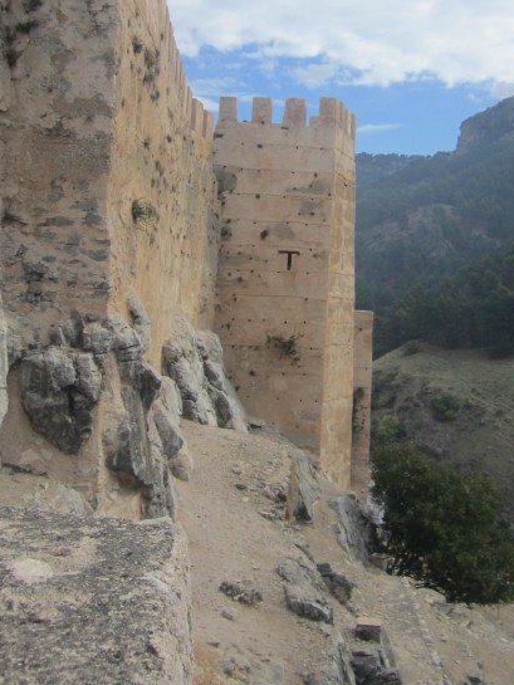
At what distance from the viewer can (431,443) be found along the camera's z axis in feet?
164

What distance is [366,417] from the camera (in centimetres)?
1952

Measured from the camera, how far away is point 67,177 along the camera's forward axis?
7.08 meters

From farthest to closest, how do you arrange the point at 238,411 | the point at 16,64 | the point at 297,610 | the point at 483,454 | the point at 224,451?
the point at 483,454 > the point at 238,411 > the point at 224,451 > the point at 297,610 > the point at 16,64

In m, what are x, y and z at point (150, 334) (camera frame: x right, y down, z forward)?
(-1.17, -0.10, 9.49)

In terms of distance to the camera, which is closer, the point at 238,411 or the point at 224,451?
the point at 224,451

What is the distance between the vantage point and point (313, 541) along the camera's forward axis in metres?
12.0

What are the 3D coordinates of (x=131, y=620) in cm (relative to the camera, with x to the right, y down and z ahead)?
(-32, 71, 231)

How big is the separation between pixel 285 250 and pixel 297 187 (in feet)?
4.06

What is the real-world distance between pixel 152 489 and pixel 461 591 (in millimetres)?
10619

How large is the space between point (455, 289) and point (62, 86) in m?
59.8

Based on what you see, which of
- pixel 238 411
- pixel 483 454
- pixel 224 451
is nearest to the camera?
pixel 224 451

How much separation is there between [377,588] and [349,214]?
27.6ft

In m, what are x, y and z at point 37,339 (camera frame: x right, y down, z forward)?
(-1.76, -0.04, 7.00)

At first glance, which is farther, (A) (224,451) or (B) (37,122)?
(A) (224,451)

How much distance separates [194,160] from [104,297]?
6825mm

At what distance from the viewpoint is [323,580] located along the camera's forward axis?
10.2 metres

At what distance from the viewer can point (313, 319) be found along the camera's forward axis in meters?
16.3

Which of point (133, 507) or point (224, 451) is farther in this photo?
point (224, 451)

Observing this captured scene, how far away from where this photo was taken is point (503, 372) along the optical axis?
184 ft

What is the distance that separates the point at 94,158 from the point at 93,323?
54.0 inches

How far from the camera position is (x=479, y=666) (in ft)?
42.3

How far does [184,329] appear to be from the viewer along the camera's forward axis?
13.1 metres
